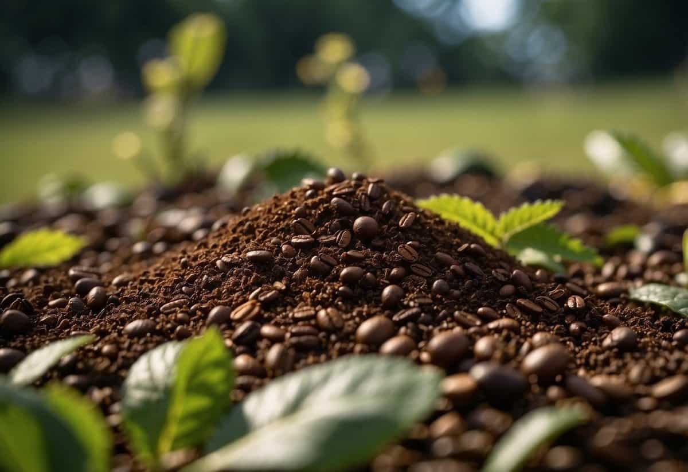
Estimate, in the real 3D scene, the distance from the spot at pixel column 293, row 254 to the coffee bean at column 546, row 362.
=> 64 millimeters.
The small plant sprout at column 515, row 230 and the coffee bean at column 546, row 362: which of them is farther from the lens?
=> The small plant sprout.
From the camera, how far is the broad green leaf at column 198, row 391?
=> 154 millimeters.
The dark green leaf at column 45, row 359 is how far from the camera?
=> 163 millimeters.
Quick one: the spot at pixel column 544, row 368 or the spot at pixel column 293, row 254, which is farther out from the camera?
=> The spot at pixel column 293, row 254.
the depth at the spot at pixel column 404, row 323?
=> 177 millimeters.
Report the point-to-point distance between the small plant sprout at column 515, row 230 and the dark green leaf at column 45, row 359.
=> 120 millimeters.
